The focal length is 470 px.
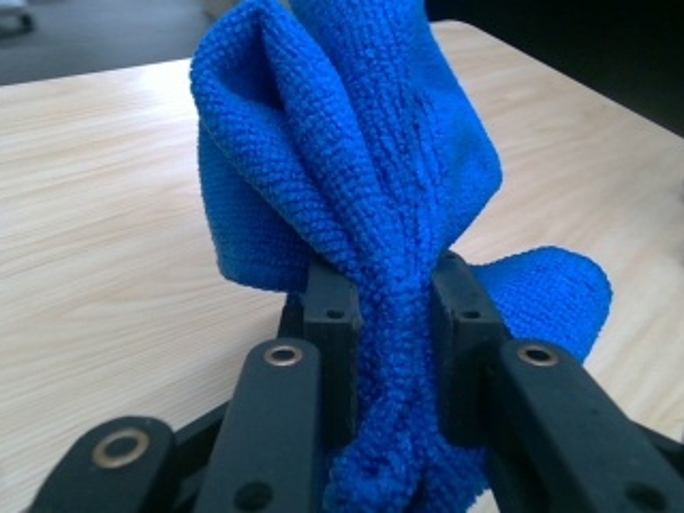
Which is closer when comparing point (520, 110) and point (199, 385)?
point (199, 385)

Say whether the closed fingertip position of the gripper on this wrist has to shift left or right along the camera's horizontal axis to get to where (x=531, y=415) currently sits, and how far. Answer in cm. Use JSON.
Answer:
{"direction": "right", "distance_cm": 1.6}

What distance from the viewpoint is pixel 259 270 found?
0.113 meters

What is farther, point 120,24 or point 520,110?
point 120,24

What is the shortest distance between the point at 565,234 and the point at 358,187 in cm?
30.5

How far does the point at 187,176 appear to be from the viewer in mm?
318

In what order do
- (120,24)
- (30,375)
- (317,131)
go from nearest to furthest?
(317,131) → (30,375) → (120,24)

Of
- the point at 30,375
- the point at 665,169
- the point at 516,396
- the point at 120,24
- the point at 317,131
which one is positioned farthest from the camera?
the point at 120,24

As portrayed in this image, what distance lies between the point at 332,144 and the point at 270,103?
0.019 meters

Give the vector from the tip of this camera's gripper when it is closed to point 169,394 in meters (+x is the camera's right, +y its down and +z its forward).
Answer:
(-0.087, 0.056, 0.098)

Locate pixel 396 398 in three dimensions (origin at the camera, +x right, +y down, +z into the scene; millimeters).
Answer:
(10, 26, 86)

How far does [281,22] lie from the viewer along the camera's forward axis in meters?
0.091

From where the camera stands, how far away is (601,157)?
1.442ft

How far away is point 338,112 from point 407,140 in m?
0.016

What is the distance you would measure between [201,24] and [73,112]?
1741mm

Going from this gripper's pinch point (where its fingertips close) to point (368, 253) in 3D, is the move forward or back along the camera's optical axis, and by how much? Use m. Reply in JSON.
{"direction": "back", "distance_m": 0.022}

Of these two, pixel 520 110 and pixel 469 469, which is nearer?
pixel 469 469

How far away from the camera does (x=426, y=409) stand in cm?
8.6

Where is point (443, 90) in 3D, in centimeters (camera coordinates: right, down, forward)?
(2.4, -4.0, 11.1)

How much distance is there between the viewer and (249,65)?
96 millimetres

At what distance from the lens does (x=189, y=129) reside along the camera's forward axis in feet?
1.169

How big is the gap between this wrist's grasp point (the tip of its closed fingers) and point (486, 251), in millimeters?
224

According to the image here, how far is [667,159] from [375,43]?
487 mm

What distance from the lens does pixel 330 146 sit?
0.296 ft

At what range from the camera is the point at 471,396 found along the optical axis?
0.259 ft

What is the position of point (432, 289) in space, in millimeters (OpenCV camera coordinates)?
(17, 6, 89)

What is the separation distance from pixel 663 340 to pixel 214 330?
27.1 centimetres
